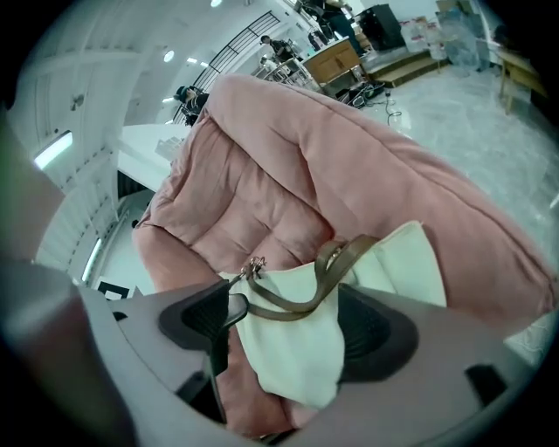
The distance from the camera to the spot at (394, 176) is 11.0 cm.
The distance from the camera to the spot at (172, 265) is 31.6 cm.
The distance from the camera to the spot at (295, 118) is 17.5 cm.
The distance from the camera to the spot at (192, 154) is 28.1 cm.
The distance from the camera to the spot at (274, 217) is 33.0 cm.
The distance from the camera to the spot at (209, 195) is 32.3 cm.
